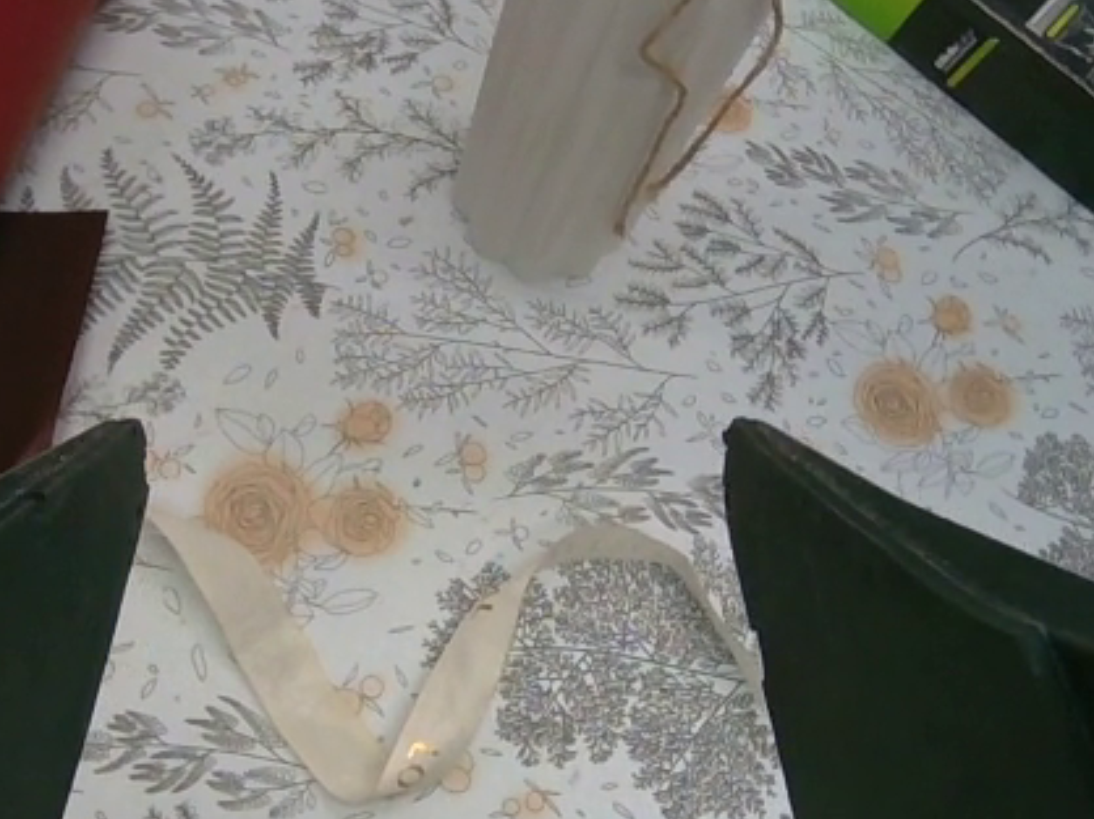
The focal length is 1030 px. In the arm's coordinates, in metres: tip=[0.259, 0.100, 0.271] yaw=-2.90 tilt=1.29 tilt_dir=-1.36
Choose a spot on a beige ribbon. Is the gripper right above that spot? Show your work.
Beige ribbon: at (354, 767)
Spot straight below the gripper: (357, 638)
Error right in the image ≈ 0.000 m
Error up in the image ≈ -0.044 m
Image right, in the arm's axes = (cos(yaw), sin(yaw)) = (cos(-2.90), sin(-2.90)) = (-0.971, -0.239)
Image up, in the arm's axes = (-sin(yaw), cos(yaw)) = (0.239, -0.971)
Move = error right × image right + error up × image up = 0.000 × (-0.971, -0.239) + (-0.044) × (0.239, -0.971) = (-0.011, 0.043) m
Goal = tip + move = (0.259, 0.100) + (-0.011, 0.043) = (0.248, 0.143) m
Length of the move = √((-0.011)² + 0.043²) = 0.044 m
Lined up (within 0.02 m)? 0.044 ≥ 0.02, so no
